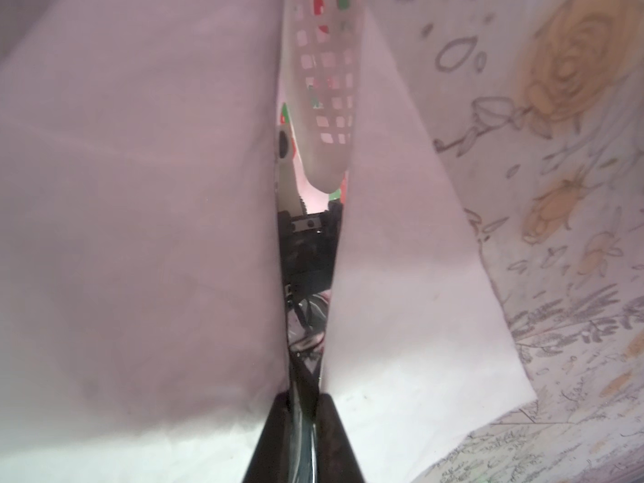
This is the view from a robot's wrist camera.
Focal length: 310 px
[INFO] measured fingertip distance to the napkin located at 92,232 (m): 0.07
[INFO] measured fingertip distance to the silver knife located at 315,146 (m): 0.08
